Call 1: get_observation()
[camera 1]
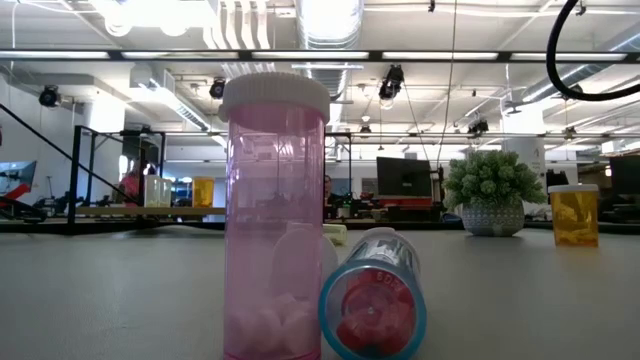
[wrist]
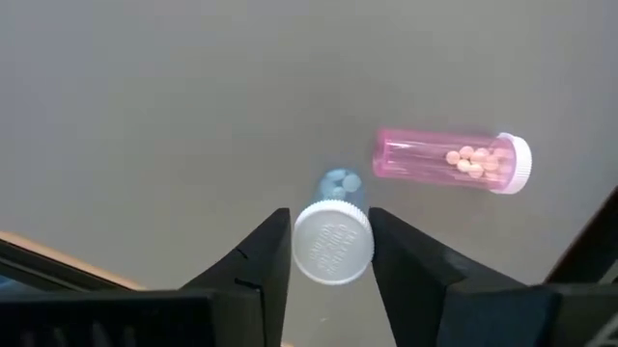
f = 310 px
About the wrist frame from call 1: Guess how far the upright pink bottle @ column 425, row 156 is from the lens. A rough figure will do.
~0.14 meters

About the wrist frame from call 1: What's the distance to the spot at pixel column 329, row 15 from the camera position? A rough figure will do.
~0.13 meters

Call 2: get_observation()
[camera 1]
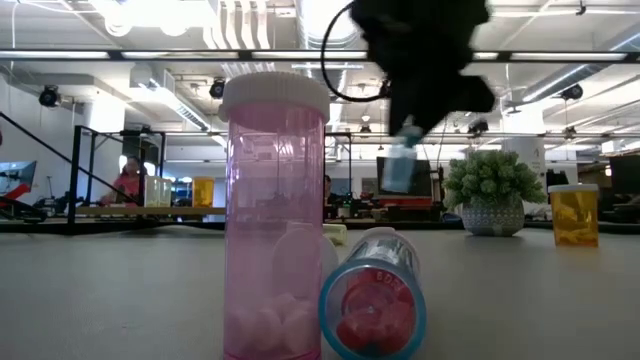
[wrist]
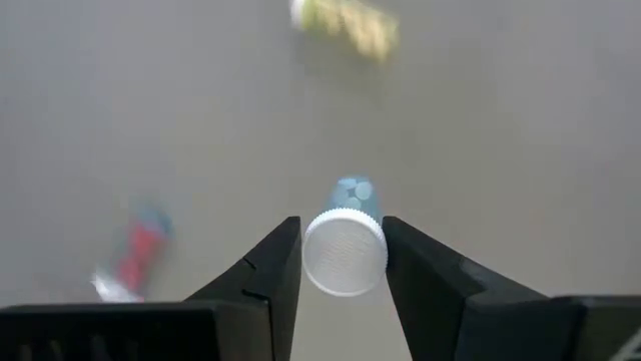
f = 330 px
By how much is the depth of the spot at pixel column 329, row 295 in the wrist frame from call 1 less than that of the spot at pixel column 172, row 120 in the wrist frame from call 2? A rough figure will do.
0.06 meters

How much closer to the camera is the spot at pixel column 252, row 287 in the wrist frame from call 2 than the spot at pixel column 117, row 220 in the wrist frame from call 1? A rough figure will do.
0.09 meters

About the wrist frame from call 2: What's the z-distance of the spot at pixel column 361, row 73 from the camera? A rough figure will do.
~0.20 meters

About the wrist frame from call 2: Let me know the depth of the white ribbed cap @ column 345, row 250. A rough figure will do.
~0.09 meters

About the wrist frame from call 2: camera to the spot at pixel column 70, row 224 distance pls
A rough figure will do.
~0.26 meters

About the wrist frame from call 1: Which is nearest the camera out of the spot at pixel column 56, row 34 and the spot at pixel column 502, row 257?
The spot at pixel column 56, row 34

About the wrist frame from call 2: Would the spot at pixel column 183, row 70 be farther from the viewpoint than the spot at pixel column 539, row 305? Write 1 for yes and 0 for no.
1

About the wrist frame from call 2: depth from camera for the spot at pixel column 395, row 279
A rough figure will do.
~0.09 meters

